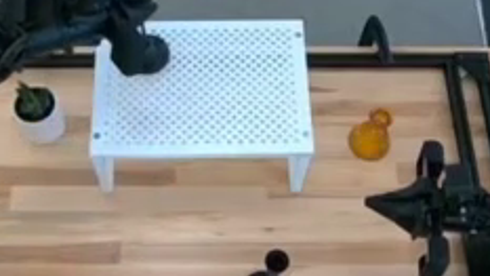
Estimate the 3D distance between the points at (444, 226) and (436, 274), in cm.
6.7
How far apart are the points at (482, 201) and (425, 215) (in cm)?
7.3
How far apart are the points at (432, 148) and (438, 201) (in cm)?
7.2
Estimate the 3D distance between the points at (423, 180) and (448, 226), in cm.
6.8
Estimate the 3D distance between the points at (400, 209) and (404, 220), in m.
0.026
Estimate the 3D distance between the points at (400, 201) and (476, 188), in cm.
9.6
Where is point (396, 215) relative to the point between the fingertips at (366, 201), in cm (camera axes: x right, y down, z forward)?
3.8, 1.9, -0.7
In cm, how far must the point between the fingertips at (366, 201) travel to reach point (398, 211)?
4.3
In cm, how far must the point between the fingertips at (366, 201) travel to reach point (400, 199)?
4.4
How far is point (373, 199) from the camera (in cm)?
89.8
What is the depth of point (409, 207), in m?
0.876
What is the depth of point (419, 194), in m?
0.886
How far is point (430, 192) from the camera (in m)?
0.883
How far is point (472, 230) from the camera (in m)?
0.869
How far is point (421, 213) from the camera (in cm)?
85.6
